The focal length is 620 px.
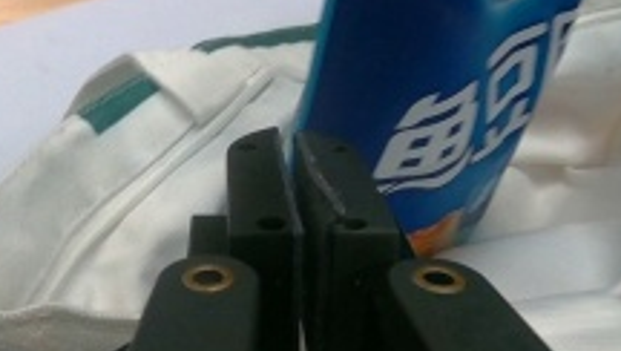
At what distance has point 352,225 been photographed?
0.288 feet

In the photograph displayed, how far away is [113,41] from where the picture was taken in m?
0.396

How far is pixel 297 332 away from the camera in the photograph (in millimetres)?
88

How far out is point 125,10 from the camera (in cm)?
42.5

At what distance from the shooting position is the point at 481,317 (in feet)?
0.234

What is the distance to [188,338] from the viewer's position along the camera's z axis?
0.065 m

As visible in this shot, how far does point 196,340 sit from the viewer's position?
0.065m

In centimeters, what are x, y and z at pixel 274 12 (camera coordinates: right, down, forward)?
(-2.8, -12.0, 46.3)

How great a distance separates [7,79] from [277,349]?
329 millimetres

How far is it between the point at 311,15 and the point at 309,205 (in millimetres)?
398

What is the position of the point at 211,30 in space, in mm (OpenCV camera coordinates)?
(-70, -100, 429)

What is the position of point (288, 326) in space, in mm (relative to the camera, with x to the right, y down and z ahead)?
(-3, 21, 87)

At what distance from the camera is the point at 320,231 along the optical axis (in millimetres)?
88

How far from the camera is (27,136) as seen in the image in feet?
1.075
